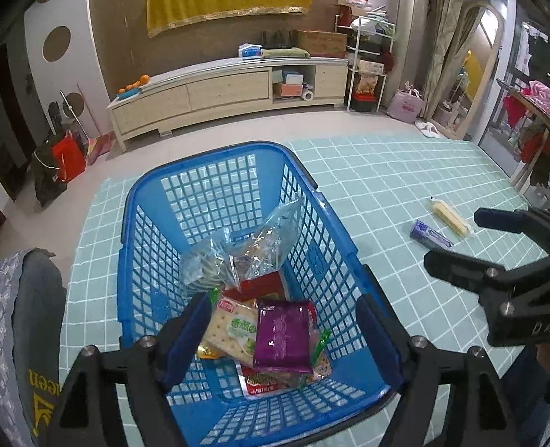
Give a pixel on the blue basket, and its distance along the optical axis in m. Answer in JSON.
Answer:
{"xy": [317, 260], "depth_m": 0.205}

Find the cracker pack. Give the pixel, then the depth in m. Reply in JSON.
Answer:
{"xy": [230, 331], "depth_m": 0.206}

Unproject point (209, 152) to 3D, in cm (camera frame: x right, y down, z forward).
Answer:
(-7.0, -7.6, 22.9)

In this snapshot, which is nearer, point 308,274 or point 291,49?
point 308,274

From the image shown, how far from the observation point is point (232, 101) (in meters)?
1.328

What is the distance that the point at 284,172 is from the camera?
0.236m

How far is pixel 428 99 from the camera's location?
1424mm

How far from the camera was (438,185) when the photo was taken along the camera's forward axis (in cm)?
39.1

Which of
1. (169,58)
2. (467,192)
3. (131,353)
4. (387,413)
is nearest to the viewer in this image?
(131,353)

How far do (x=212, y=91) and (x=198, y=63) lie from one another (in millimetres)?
397

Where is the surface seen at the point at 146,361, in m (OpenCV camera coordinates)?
(-0.044, 0.046, 0.057)

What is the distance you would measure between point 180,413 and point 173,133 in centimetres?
160.0

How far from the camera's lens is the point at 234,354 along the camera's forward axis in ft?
0.633

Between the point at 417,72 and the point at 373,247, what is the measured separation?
1945mm

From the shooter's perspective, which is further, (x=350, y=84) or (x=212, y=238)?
(x=350, y=84)

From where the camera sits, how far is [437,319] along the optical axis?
0.223 m

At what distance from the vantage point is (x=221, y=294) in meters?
0.230

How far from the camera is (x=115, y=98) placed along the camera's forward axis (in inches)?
48.71

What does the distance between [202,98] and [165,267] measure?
136.6 centimetres

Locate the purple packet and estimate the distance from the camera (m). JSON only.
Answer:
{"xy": [283, 335], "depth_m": 0.192}
